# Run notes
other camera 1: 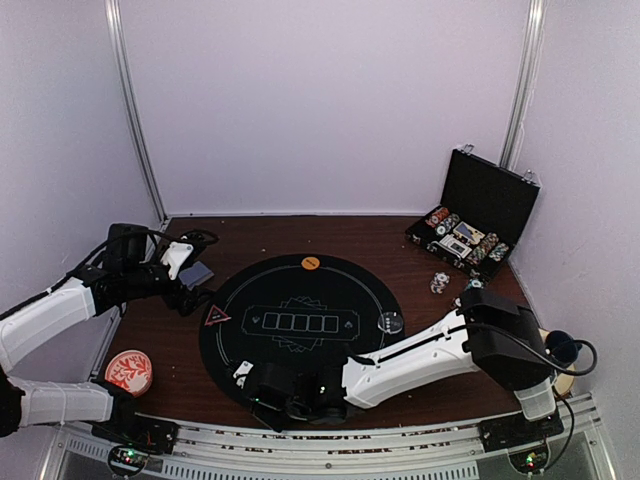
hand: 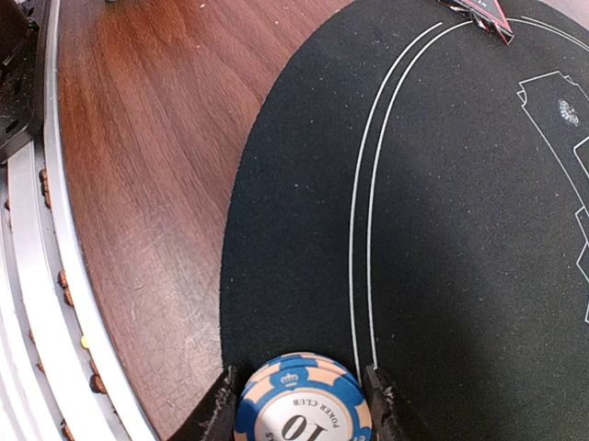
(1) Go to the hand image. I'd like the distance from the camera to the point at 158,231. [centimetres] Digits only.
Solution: 11.2
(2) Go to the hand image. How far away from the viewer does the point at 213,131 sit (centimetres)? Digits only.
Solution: 12.6
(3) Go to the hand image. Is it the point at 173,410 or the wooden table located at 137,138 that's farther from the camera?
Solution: wooden table located at 137,138
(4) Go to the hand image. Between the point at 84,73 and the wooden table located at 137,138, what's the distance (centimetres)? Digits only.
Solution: 7.3
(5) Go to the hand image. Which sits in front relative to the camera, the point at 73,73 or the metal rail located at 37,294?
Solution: metal rail located at 37,294
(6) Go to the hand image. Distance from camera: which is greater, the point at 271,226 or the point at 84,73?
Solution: point at 84,73
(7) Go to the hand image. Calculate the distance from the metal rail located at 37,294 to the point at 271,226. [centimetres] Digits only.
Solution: 11.1
